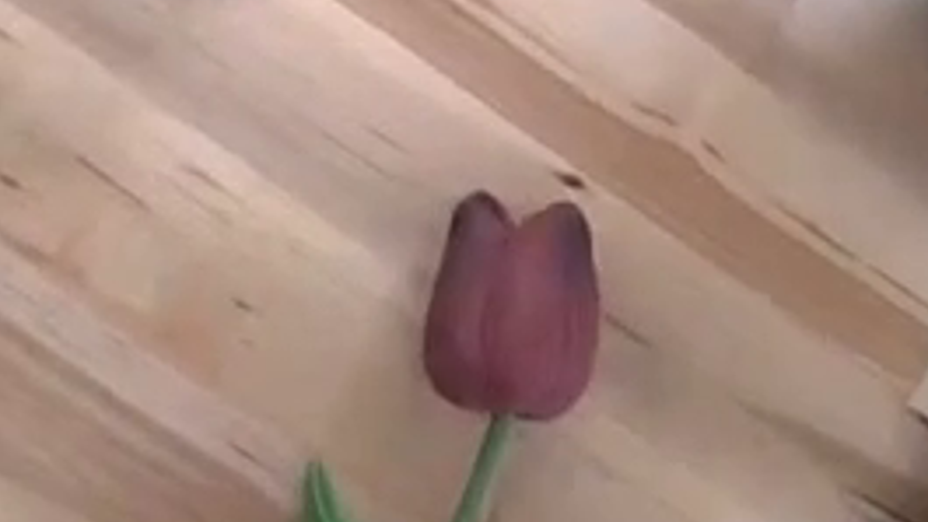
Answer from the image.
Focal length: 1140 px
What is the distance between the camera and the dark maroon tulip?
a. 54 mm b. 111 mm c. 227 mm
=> c
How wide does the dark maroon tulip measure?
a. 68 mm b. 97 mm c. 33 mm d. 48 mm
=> c
